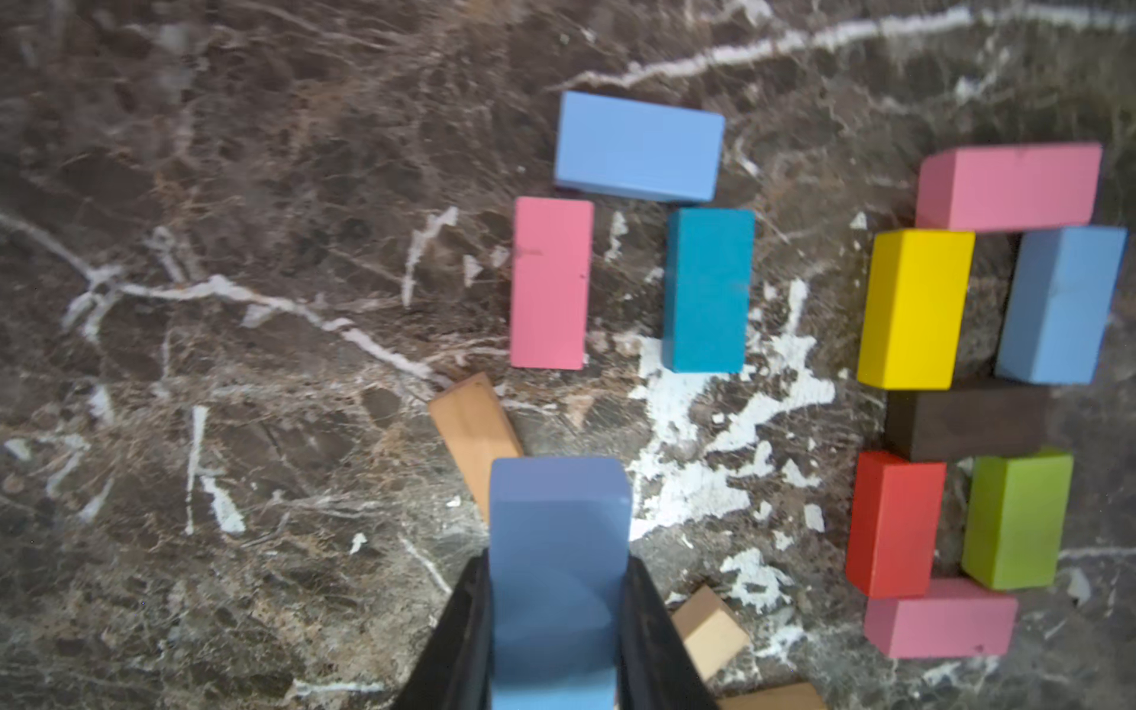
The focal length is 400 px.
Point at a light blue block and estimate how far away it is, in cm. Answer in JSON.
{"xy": [633, 149], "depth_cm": 14.6}
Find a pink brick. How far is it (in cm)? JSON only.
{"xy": [550, 223], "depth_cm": 14.8}
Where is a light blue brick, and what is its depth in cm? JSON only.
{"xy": [707, 235], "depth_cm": 15.2}
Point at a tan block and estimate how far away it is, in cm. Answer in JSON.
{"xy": [467, 412], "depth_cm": 15.8}
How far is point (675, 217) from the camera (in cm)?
15.5
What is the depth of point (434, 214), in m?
0.160
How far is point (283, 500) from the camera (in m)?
0.174
